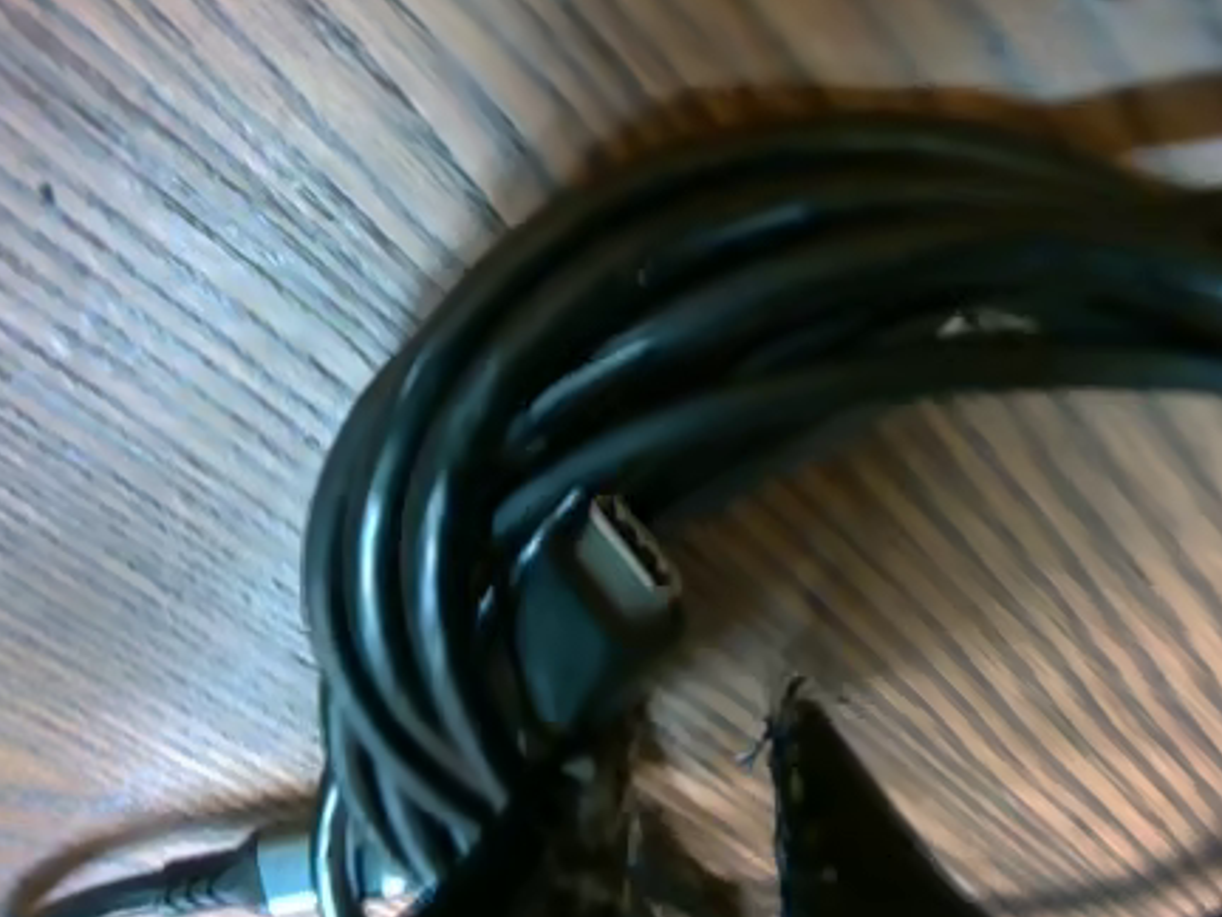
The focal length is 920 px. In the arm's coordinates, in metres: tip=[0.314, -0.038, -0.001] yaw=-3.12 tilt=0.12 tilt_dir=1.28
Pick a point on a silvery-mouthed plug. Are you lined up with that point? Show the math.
Silvery-mouthed plug: pixel (626, 561)
Spot straight below the gripper: (704, 683)
Gap right in the image ≈ -0.006 m
Gap up in the image ≈ 0.027 m
Image right, in the arm's axes = (cos(yaw), sin(yaw)) = (cos(-3.12), sin(-3.12)) = (-1.000, -0.022)
Image up, in the arm's axes = (-sin(yaw), cos(yaw)) = (0.022, -1.000)
Move = gap right · image right + gap up · image up = -0.006 · (-1.000, -0.022) + 0.027 · (0.022, -1.000) = (0.007, -0.027) m
New position = tip + move = (0.314, -0.038) + (0.007, -0.027) = (0.321, -0.065) m
Length of the move = √(0.007² + (-0.027)²) = 0.028 m
Lined up (within 0.02 m)? 0.028 ≥ 0.02, so no
